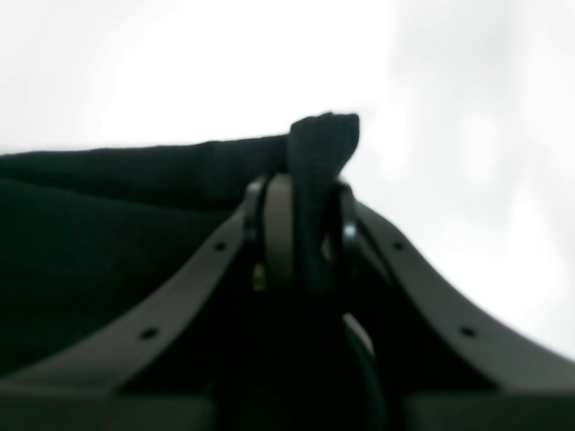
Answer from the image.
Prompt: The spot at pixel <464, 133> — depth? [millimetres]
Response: 123 mm

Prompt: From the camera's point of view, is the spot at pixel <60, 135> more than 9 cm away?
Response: yes

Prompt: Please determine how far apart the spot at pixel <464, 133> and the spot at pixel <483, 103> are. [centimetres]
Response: 1.3 cm

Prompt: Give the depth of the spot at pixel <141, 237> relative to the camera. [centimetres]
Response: 13.7 cm

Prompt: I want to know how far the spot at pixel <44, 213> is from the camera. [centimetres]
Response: 14.2 cm

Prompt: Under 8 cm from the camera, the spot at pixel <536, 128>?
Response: no

